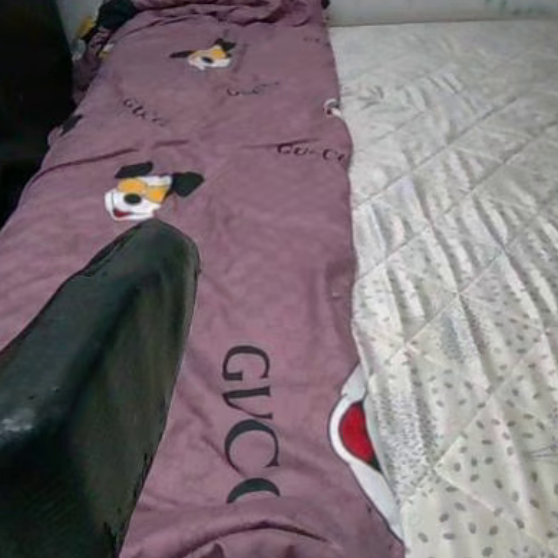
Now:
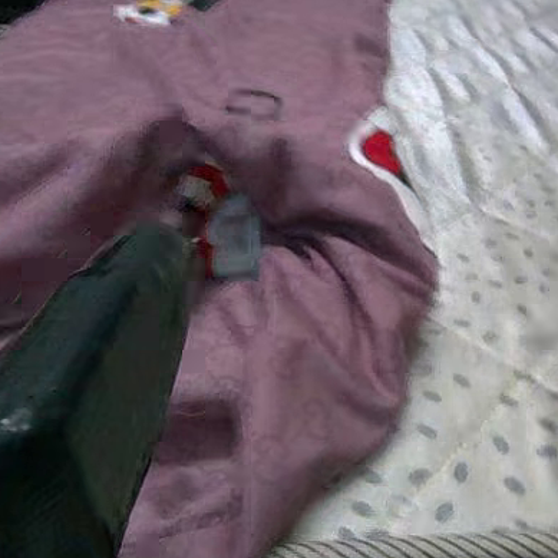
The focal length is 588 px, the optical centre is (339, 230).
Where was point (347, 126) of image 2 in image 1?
[328, 406]
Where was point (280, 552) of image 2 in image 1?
out of view
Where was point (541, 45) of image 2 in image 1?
[483, 227]
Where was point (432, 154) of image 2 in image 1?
[395, 399]
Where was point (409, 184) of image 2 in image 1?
[380, 468]
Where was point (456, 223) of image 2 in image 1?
[417, 491]
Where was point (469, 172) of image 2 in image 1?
[425, 424]
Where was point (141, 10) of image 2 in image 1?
[127, 198]
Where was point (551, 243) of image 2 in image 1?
[489, 513]
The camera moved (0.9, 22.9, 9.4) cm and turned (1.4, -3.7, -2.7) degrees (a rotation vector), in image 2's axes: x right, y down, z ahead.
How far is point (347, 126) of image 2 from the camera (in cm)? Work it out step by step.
Match in image 1: (328, 406)
Lens distortion: small
Without the rotation = (328, 406) rotated by (-1.4, 3.7, 2.7) degrees = (357, 422)
Shift in y = 422 - 126 = 296 px
Pixels from centre = 422 - 230 = 192 px
Depth = (focal length * move down - pixels from centre * move ahead) / shift = (588 * 22.9 - 192 * 9.4) / 296 = (13465.2 - 1804.8) / 296 = 11660.4 / 296 = 39.4 cm
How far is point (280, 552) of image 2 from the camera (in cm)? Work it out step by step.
Match in image 1: out of view, so can't triangulate
Estimated depth: about 19.5 cm
